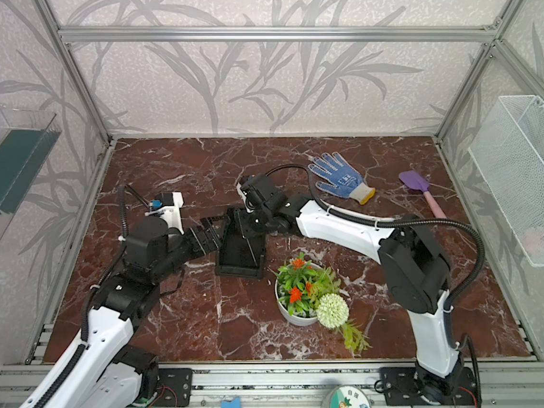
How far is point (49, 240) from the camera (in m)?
0.954
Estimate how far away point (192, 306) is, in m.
0.867
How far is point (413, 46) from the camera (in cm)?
103.0
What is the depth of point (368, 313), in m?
0.859
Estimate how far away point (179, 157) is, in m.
1.185
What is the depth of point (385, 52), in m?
1.043
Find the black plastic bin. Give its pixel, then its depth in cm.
(240, 254), 96.7 cm
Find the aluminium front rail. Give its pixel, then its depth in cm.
(215, 379), 77.3 cm
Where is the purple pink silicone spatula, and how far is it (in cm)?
(412, 178), 111.2 cm
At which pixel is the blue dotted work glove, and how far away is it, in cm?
(345, 181), 110.8 cm
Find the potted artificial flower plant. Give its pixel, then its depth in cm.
(306, 296), 72.4 cm
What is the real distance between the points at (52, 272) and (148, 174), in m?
0.379
